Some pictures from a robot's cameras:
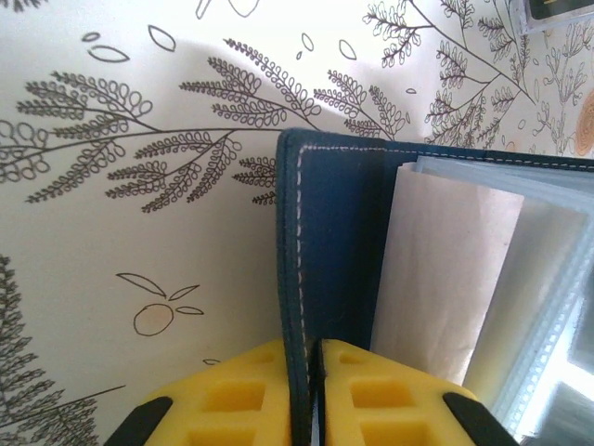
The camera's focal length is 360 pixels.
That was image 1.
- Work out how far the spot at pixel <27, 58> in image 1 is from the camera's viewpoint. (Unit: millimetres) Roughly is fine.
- Approx. 57 millimeters.
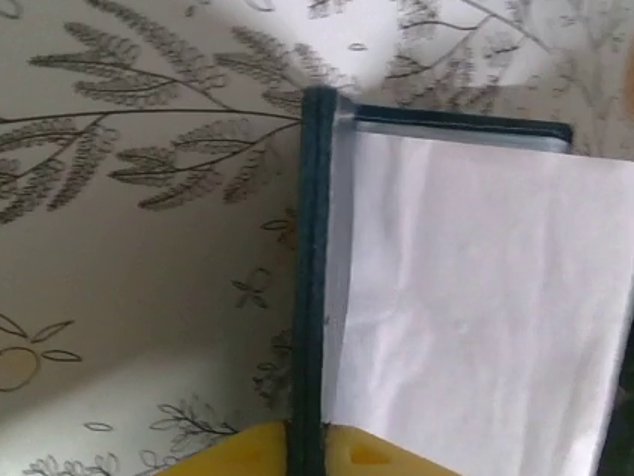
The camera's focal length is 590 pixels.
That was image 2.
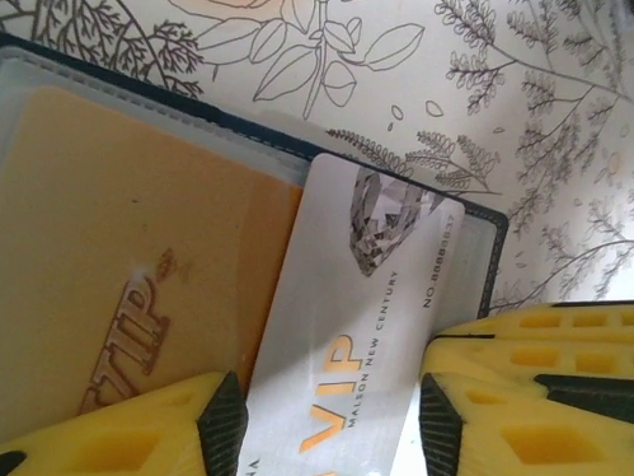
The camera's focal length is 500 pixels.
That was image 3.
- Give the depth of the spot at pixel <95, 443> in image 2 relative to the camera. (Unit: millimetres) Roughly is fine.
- Approx. 109 millimeters.
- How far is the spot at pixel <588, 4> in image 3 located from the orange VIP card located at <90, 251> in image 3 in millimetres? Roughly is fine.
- Approx. 170 millimeters.
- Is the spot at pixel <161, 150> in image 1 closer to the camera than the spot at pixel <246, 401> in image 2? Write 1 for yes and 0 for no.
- 1
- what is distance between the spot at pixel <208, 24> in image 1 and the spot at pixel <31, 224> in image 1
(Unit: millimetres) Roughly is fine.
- Approx. 50 millimeters.
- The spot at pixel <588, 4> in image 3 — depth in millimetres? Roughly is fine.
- Approx. 159 millimeters.
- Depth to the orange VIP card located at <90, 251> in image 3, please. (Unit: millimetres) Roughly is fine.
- Approx. 77 millimeters.
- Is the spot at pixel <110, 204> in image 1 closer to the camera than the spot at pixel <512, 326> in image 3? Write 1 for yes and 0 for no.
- 1
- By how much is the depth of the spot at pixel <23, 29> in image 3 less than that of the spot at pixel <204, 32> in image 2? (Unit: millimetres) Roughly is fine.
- 35 millimeters.
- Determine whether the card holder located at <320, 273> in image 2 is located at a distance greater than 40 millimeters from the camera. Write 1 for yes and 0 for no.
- 1
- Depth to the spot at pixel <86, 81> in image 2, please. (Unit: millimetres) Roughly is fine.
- Approx. 95 millimeters.
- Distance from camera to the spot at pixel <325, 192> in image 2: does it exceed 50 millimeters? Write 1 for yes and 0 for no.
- 1
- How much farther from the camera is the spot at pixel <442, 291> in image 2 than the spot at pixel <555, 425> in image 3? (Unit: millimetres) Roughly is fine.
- 57 millimeters.
